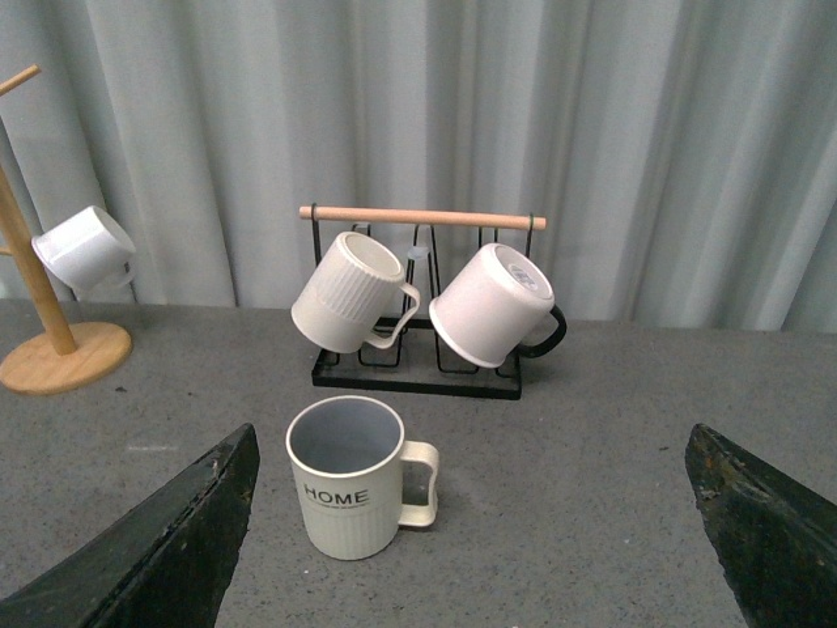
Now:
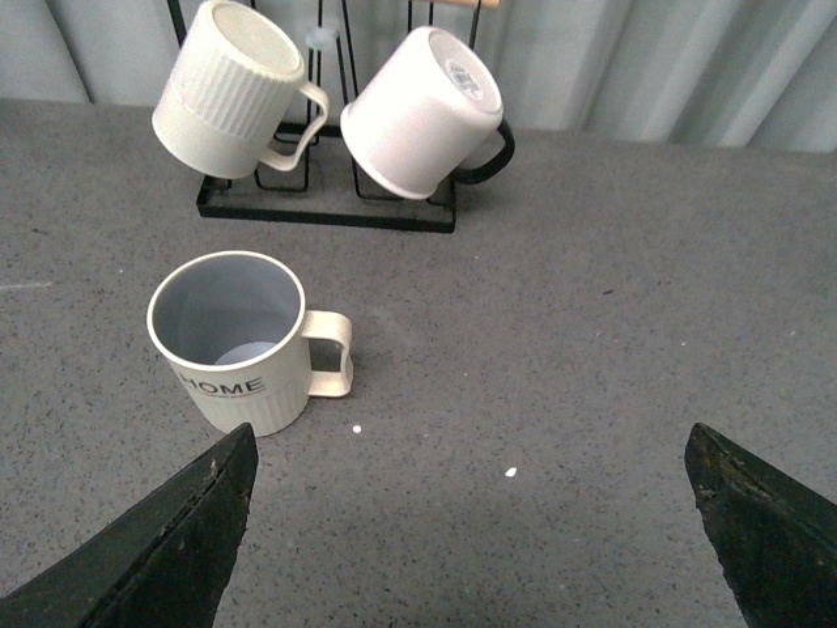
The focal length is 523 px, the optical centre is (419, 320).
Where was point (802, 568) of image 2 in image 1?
on the gripper
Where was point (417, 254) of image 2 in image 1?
[490, 416]
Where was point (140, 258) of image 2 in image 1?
[265, 415]
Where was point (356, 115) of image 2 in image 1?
[441, 304]
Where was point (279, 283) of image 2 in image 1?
[382, 422]
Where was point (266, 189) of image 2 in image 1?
[366, 365]
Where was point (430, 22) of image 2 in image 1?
[496, 241]
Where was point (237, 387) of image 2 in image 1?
[348, 498]
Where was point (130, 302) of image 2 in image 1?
hidden
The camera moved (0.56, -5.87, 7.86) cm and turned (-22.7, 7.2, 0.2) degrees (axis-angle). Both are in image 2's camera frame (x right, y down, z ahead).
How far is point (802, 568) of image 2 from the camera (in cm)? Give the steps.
Match in image 1: it moves with the camera, so can't triangulate
Depth: about 7.3 cm
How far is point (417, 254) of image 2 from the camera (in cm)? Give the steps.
Match in image 1: (490, 416)
Lens distortion: small
With the camera's turn undone = (490, 416) rotated by (22.7, -7.2, -0.2) degrees = (423, 206)
Shift in y = 206 - 254 = -48 px
Pixels from centre = 206 - 320 = -114 px
Depth = (focal length * move down - pixels from centre * move ahead) / shift = (523 * (-5.87) - (-114) * 7.86) / (-48) = (-3070.01 - (-896.04)) / (-48) = -2173.97 / (-48) = 45.3 cm
